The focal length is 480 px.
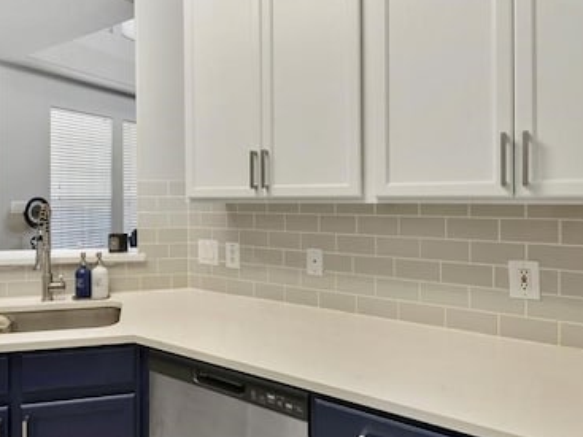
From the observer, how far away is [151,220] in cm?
230

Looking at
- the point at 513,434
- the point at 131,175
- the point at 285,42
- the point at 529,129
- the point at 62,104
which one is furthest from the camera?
the point at 131,175

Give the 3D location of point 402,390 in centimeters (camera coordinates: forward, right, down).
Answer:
(121, 25, 41)

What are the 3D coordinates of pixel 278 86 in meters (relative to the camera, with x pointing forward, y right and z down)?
(1.72, -0.05, -0.48)

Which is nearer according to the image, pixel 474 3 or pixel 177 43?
pixel 474 3

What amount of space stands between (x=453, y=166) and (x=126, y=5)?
2653 millimetres

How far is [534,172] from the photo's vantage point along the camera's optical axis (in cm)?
133

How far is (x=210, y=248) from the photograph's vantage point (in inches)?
90.5

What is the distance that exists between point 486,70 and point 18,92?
435 cm

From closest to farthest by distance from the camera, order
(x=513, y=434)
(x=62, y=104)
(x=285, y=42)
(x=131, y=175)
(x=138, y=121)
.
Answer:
1. (x=513, y=434)
2. (x=285, y=42)
3. (x=138, y=121)
4. (x=62, y=104)
5. (x=131, y=175)

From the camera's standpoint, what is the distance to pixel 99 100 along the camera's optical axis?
16.8 ft

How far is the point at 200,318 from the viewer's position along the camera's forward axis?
5.96ft

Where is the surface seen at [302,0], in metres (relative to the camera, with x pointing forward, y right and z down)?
(1.66, 0.03, -0.75)

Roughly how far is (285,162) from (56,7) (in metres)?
2.43

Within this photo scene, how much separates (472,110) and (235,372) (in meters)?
0.99

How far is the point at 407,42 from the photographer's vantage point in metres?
1.49

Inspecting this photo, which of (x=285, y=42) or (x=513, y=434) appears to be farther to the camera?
(x=285, y=42)

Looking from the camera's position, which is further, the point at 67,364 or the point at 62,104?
the point at 62,104

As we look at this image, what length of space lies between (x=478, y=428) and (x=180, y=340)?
2.86ft

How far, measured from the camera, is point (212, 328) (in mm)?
1691

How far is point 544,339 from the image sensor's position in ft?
5.31

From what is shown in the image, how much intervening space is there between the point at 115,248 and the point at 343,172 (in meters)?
1.25

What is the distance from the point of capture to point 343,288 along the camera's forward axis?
1.97 metres
